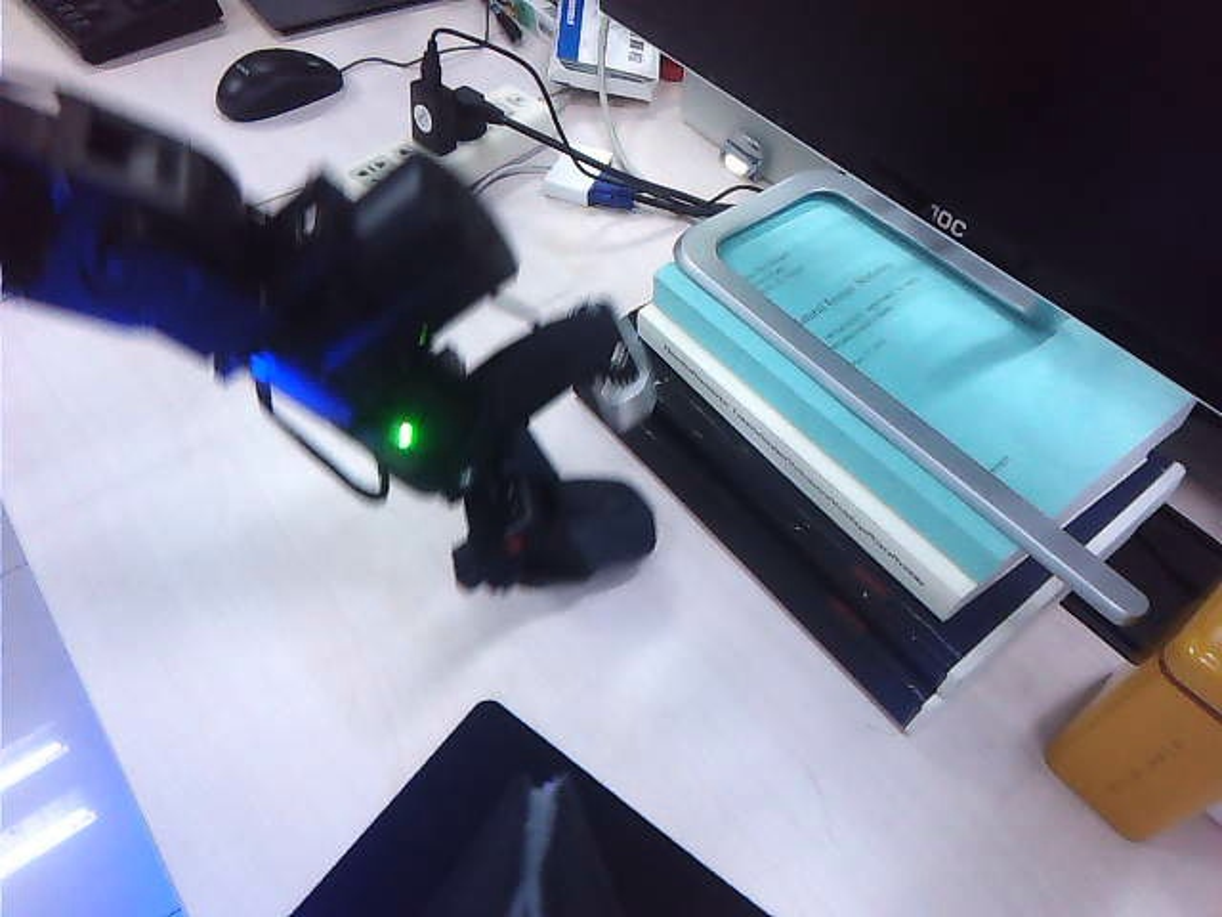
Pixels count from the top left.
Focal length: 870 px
<question>If sunlight bounced off a mirror at the black mouse at pixel (273, 81) and landed on the power strip at pixel (503, 144), which way in the frame would the reflected light travel, right or left? Answer in JSON.</question>
<answer>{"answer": "right"}</answer>
<question>Suppose the power strip at pixel (503, 144) is dragged straight away from the black mouse at pixel (273, 81). Which way does it move in the camera's view, left or right? Answer in JSON.</question>
<answer>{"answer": "right"}</answer>
